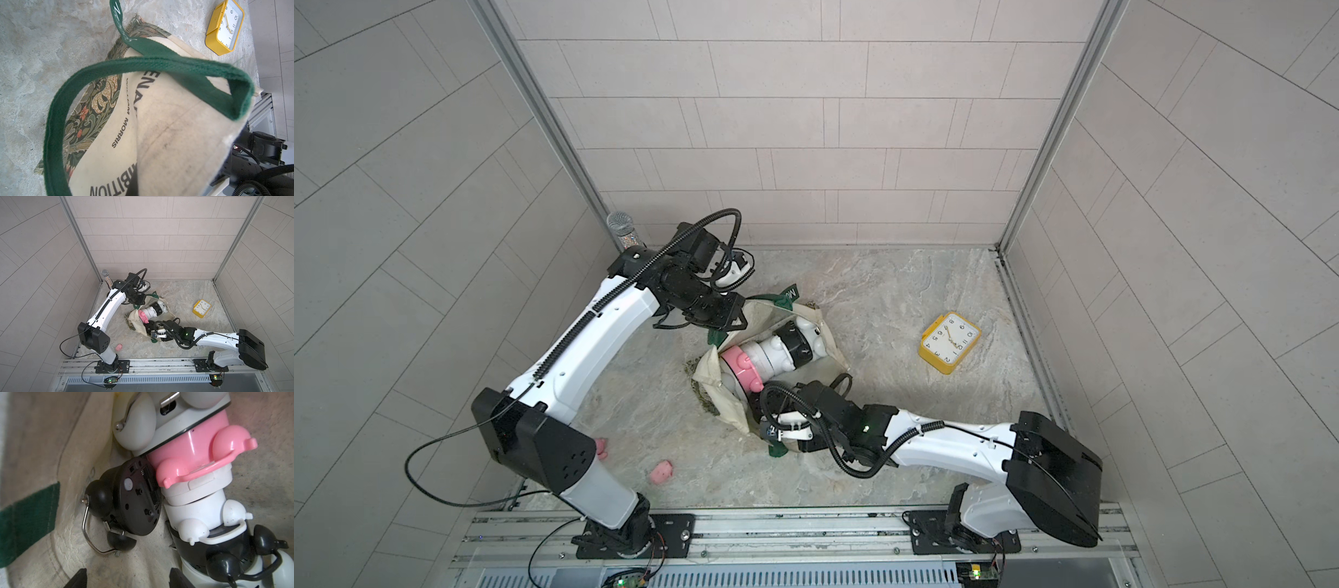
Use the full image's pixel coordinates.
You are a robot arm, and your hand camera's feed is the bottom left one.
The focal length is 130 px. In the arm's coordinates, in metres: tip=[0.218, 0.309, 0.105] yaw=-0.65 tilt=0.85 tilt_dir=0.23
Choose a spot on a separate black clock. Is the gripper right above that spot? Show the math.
Separate black clock: at (135, 501)
Where the gripper would land: (100, 556)
Offset right in the image ≈ 0.023 m
Offset up in the image ≈ 0.055 m
Image right, in the arm's axes = (cos(yaw), sin(yaw)) = (cos(-0.65), sin(-0.65)) = (0.796, -0.605)
Image up, in the arm's axes = (-sin(yaw), cos(yaw)) = (0.605, 0.796)
Move = offset right × image right + offset up × image up = 0.023 × (0.796, -0.605) + 0.055 × (0.605, 0.796) = (0.052, 0.030) m
Target = tip + move = (0.218, 0.309) + (0.052, 0.030) = (0.270, 0.339) m
Length of the move = √(0.052² + 0.030²) = 0.060 m
Lined up (within 0.02 m)? 0.060 ≥ 0.02, so no
